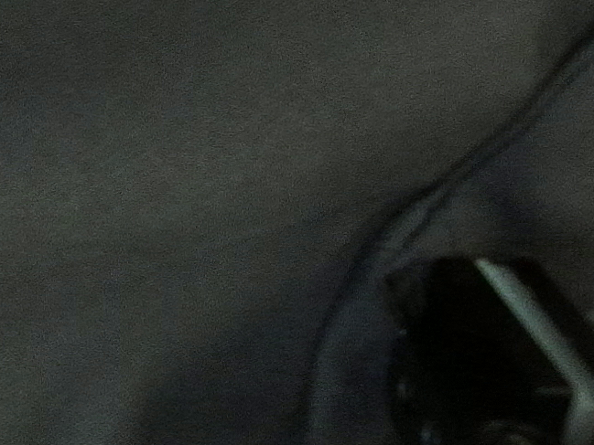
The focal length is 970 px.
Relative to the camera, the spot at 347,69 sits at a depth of 133 mm.
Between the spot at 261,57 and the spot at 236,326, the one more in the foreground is the spot at 261,57.
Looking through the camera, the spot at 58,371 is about 145 mm away.
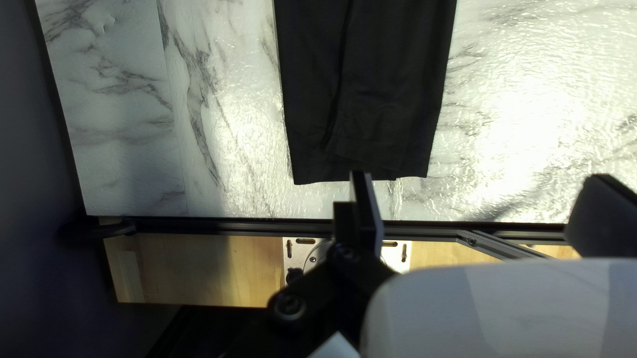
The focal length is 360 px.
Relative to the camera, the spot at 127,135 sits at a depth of 500 mm.
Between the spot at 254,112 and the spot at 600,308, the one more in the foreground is the spot at 600,308.
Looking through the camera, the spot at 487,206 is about 492 mm away.
